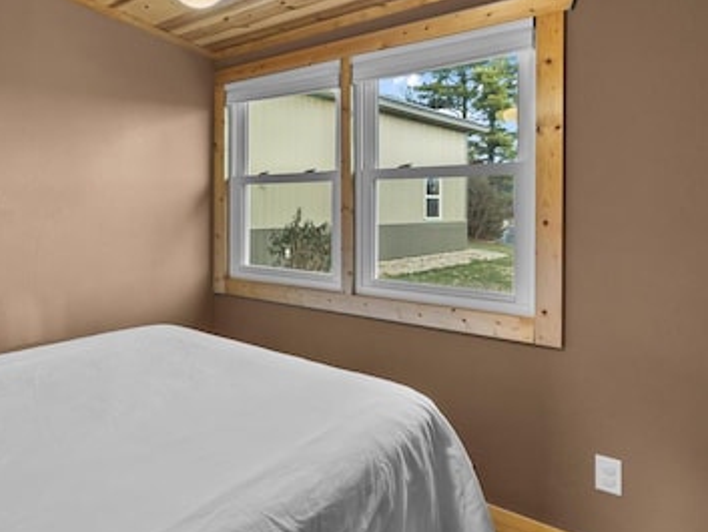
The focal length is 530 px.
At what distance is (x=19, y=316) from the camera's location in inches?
88.5

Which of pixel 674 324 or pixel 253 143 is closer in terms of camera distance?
pixel 674 324

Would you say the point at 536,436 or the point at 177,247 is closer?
the point at 536,436

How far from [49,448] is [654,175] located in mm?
2223

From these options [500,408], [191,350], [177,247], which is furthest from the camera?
[177,247]

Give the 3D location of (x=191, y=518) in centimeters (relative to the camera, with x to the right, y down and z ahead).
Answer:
(-32, 49, 101)

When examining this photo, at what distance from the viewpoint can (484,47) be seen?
8.07ft

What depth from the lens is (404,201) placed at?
9.37 feet

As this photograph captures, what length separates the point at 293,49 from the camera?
298 cm

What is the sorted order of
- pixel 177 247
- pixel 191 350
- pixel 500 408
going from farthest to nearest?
pixel 177 247, pixel 500 408, pixel 191 350

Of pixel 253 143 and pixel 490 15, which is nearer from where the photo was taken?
pixel 490 15

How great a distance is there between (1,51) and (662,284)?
287 cm

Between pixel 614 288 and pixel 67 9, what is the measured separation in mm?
2750

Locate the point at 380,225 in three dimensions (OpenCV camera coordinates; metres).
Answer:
(0.11, -0.22, 2.91)

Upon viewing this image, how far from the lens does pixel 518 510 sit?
252 centimetres

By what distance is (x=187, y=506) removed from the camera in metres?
1.04

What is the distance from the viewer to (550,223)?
2.37 metres

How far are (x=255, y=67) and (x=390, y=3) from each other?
2.93 ft

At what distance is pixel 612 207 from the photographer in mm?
2275

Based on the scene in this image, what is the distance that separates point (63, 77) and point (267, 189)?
4.55 ft

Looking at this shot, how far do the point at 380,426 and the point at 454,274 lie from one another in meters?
1.33

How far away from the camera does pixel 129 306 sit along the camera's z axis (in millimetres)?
2807

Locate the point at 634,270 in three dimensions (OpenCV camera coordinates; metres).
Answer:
(1.01, 0.00, 2.25)
